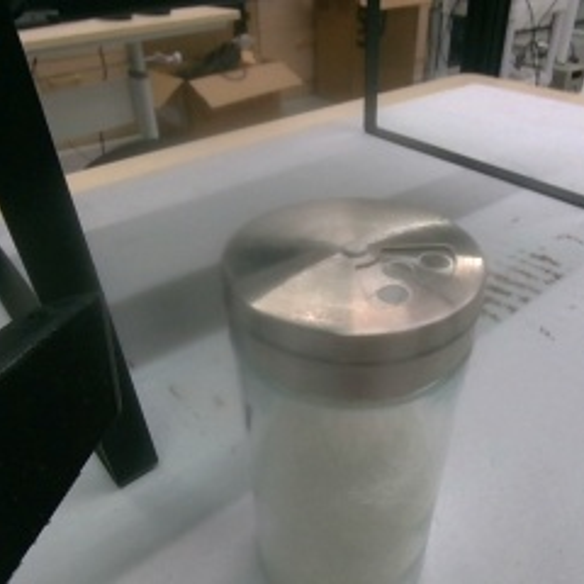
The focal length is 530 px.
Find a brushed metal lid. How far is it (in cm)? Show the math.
Location: (351, 273)
Opposite edges: (225, 282), (483, 282)
Size in pixels = 483 - 225 = 258 px
Real size ≈ 4.4 cm
Depth = focal length · real size / size in pixels = 530 · 4.4 / 258 = 9.0 cm
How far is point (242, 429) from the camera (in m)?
0.193
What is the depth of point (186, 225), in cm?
32.2
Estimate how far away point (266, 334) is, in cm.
8.6
